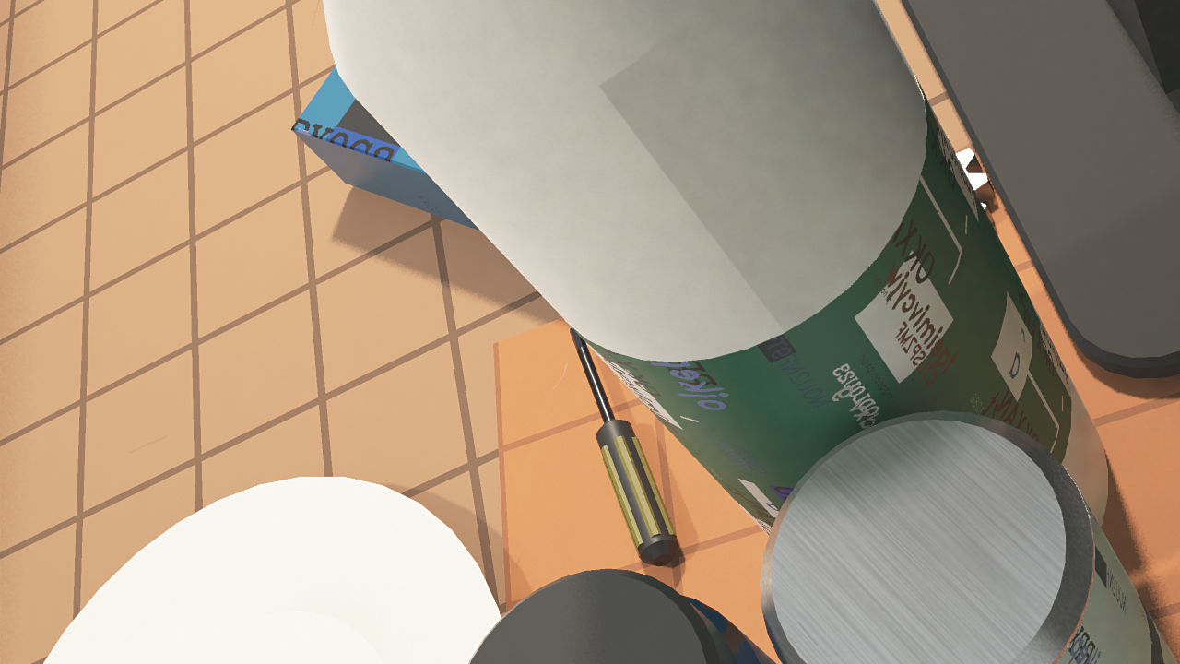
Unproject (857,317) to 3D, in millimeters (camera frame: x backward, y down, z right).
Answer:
(-314, -3, 52)

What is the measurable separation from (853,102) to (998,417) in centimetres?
10.6

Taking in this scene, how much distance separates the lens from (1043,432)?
0.382 metres

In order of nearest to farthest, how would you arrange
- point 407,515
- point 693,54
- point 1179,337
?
point 693,54, point 1179,337, point 407,515

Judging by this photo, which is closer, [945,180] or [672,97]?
[672,97]

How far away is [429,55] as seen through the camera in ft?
0.842

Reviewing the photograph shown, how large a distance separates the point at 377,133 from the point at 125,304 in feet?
0.518

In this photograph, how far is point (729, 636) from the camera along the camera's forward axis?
325 mm

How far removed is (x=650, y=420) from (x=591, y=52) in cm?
27.3

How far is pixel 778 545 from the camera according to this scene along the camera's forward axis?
325 millimetres

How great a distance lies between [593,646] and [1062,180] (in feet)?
0.762

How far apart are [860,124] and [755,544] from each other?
0.676 ft

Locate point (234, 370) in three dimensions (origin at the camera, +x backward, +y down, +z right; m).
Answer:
(-0.623, 0.015, -0.136)

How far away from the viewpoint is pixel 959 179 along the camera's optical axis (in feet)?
1.100

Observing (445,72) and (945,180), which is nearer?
(445,72)

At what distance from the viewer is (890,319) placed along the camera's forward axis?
1.048 feet

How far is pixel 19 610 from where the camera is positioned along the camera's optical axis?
24.08 inches

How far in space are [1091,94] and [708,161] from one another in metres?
0.252

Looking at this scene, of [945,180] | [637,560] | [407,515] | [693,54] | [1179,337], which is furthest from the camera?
[407,515]

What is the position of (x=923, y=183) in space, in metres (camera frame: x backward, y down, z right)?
(-0.314, -0.029, 0.064)

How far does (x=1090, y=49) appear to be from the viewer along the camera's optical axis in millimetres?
492

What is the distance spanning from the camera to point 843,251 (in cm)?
30.1
